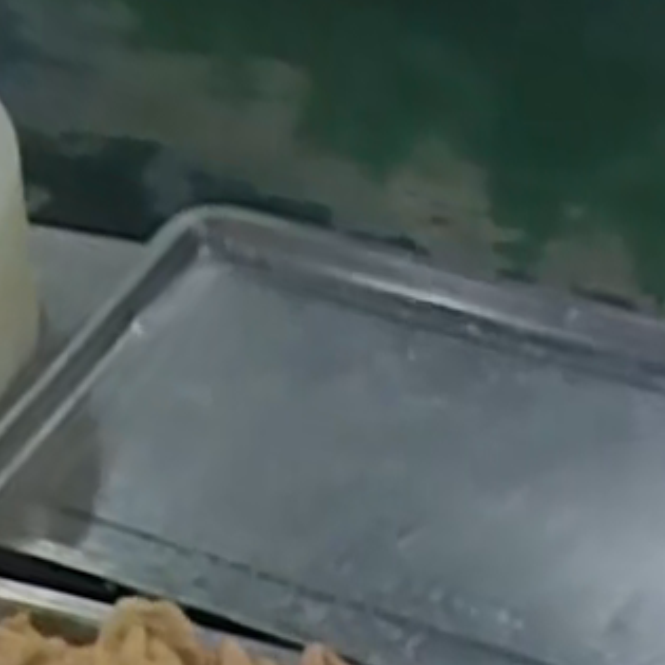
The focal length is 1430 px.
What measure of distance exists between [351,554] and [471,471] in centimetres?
10.0

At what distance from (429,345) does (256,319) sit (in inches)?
4.66

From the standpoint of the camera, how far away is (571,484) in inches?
33.60

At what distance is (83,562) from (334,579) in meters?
0.135

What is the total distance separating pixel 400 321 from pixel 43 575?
343mm

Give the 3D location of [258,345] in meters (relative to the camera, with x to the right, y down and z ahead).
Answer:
(-0.048, 0.009, 0.954)

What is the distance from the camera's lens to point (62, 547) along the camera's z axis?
0.763m

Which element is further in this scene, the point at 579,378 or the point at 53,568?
the point at 579,378

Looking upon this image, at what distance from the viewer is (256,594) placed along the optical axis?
0.771 meters

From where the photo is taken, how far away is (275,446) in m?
0.874

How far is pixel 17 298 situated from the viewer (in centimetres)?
90.0

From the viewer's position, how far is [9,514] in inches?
31.43

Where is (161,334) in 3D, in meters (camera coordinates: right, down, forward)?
(-0.111, 0.002, 0.955)

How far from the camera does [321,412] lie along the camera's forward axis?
90.0 centimetres

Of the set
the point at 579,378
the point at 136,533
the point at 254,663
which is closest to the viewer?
the point at 254,663

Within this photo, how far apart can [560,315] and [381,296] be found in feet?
0.416

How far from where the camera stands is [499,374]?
3.089ft

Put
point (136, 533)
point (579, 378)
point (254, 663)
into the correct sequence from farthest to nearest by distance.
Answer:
1. point (579, 378)
2. point (136, 533)
3. point (254, 663)

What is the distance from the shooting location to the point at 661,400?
935 millimetres

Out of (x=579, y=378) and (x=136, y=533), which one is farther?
(x=579, y=378)

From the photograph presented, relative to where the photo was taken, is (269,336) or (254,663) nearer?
(254,663)

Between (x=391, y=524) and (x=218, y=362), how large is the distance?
0.624ft

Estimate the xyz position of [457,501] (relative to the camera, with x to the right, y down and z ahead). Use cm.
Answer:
(7.2, 9.8, 82.7)
